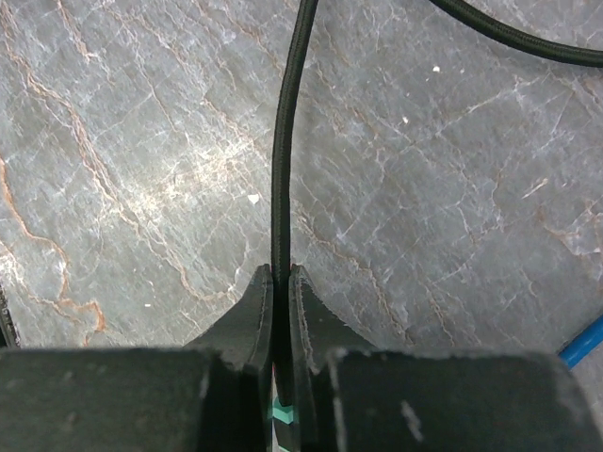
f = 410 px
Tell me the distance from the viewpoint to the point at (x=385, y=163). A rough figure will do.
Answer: roughly 0.18 m
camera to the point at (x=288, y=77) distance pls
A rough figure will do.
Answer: roughly 0.17 m
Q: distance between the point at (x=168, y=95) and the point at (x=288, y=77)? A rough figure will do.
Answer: roughly 0.06 m
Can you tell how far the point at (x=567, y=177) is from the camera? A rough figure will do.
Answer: roughly 0.17 m
